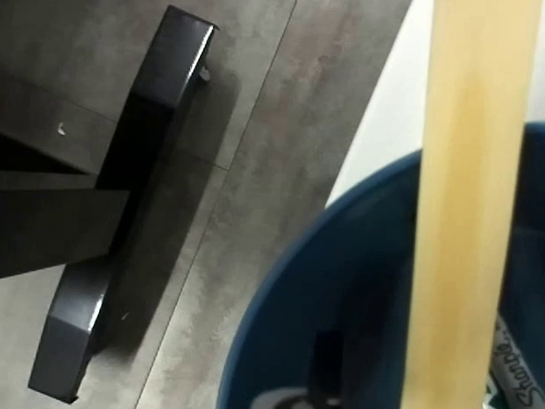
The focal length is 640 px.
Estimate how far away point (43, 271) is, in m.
1.077
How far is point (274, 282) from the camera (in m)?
0.160
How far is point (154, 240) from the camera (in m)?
1.064
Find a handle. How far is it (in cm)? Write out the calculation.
Location: (468, 187)
Opposite edges: (417, 220), (510, 232)
Size in the image = √((510 − 417)² + (232 − 220)²) = 94 px
Actual size ≈ 2.2 cm
Distance = focal length × actual size ÷ size in the image = 640 × 2.2 ÷ 94 = 15.0 cm
